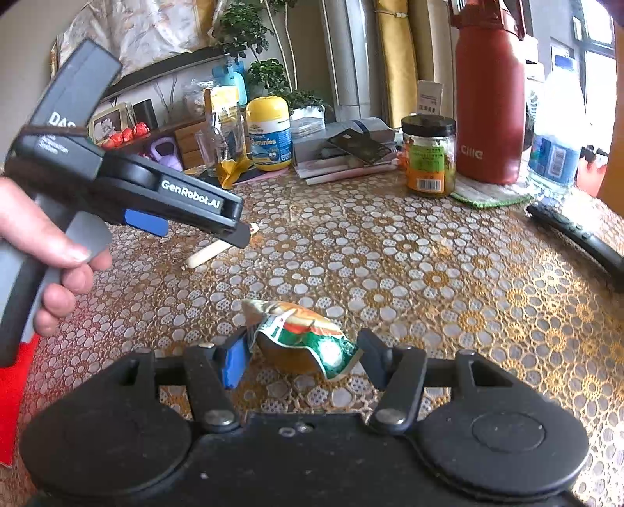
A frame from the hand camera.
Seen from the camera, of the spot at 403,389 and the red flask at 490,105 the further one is the red flask at 490,105.
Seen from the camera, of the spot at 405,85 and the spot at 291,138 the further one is the spot at 405,85.
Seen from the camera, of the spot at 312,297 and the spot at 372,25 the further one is the spot at 372,25.
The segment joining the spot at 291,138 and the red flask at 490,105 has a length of 28.0 centimetres.
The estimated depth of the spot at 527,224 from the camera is 23.7 centimetres.
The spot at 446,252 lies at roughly 22.0 centimetres from the camera.
